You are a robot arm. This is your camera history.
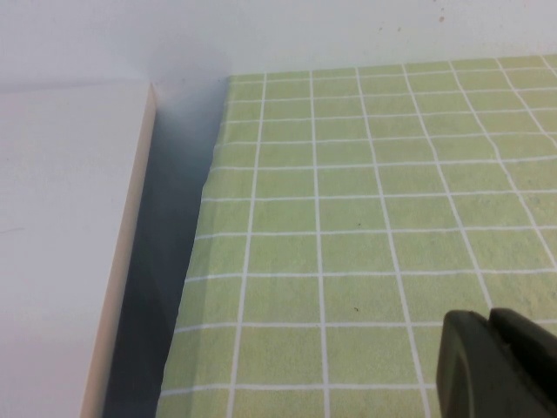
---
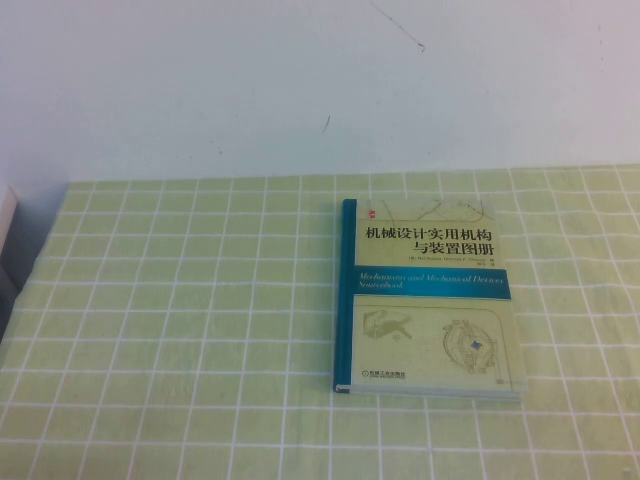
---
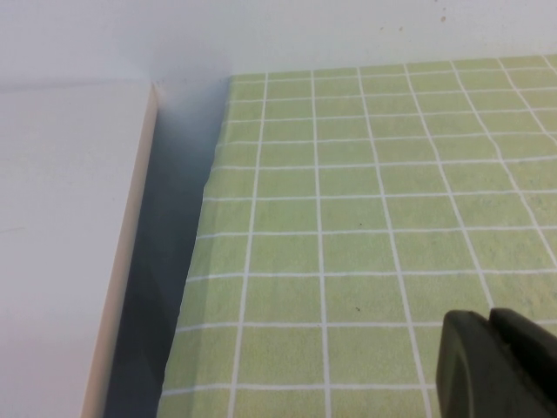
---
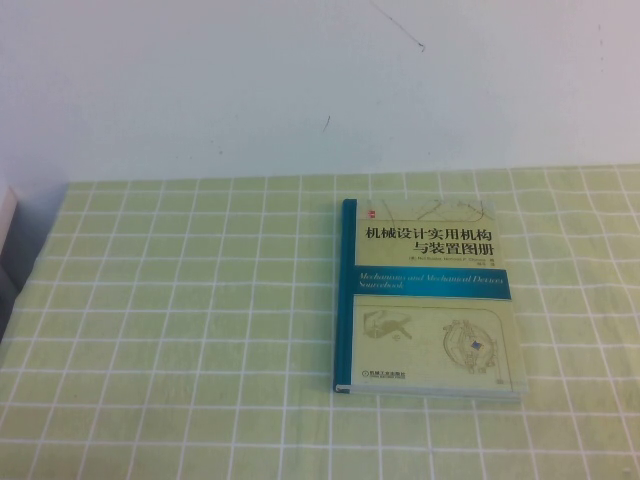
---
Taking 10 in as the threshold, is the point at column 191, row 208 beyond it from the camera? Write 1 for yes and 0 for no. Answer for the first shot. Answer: 1
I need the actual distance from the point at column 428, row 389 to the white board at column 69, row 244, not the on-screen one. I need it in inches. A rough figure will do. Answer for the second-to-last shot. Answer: 12
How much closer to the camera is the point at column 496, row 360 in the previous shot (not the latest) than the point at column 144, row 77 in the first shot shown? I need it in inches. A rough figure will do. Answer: 21
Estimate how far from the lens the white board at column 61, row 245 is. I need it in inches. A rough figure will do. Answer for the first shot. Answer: 17
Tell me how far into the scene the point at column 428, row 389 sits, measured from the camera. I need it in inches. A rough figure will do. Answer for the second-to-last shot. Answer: 11
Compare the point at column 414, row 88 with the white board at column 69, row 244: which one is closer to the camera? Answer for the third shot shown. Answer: white board at column 69, row 244
